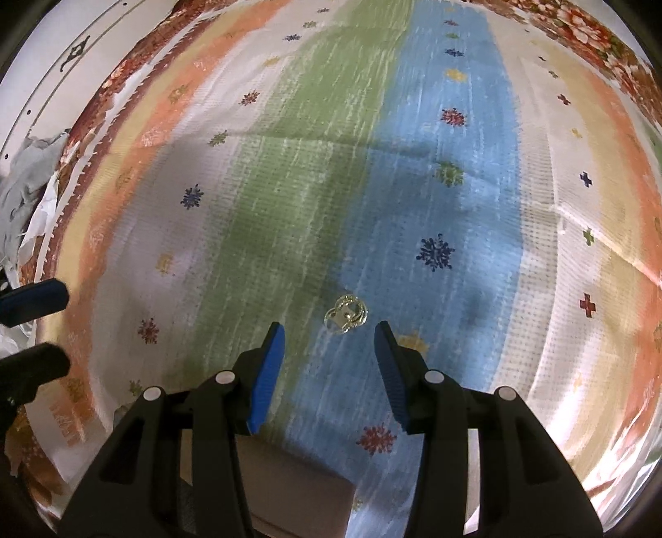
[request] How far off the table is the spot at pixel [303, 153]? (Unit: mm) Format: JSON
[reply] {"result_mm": 0}
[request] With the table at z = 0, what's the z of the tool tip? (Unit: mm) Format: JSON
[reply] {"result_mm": 17}
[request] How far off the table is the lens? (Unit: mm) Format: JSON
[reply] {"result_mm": 149}
